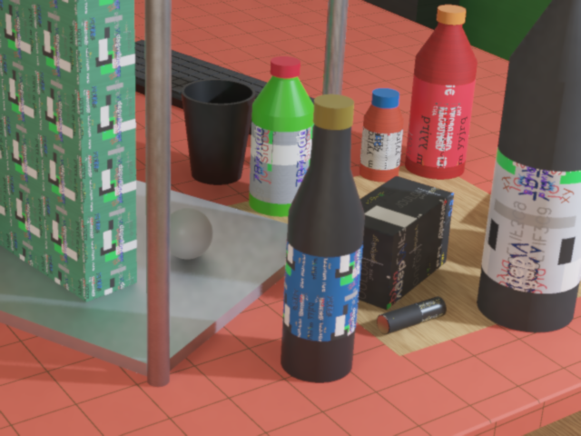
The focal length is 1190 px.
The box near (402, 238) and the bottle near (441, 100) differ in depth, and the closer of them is the box.
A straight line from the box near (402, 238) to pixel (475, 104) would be 55.3 centimeters long.
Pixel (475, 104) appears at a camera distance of 156.6 centimeters.
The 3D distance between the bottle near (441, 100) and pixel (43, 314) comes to 51.6 centimeters.
